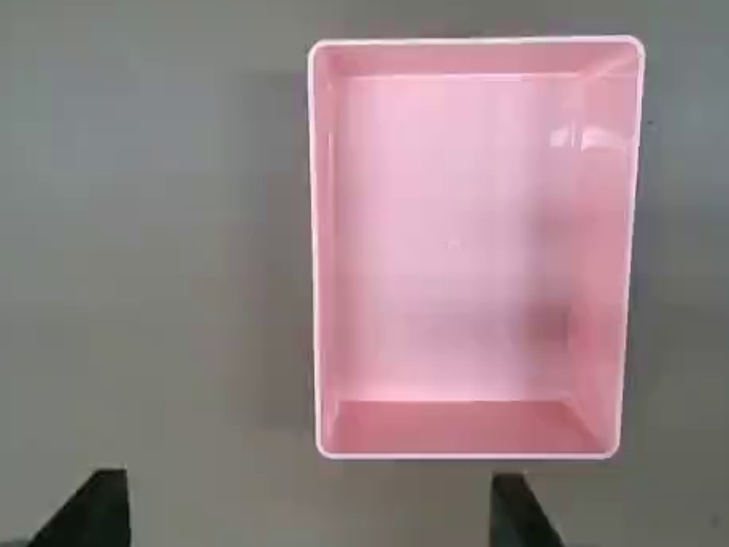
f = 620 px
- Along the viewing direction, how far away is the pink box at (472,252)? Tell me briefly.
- Looks like 56.7 cm.
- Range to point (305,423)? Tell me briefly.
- 59.6 cm.
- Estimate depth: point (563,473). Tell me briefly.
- Maybe 60.4 cm.
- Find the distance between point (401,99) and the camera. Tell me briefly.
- Somewhere near 54.5 cm.
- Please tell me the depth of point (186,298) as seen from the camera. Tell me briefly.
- Depth: 57.6 cm.
